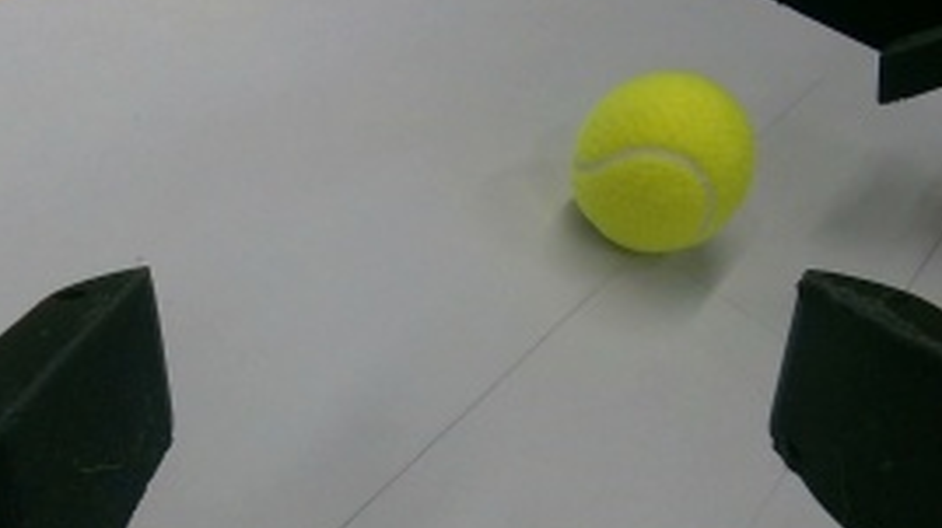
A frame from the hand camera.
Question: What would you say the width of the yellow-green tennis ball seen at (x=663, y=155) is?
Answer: 6.3 cm

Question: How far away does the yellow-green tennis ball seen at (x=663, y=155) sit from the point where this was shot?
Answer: 26.1 cm

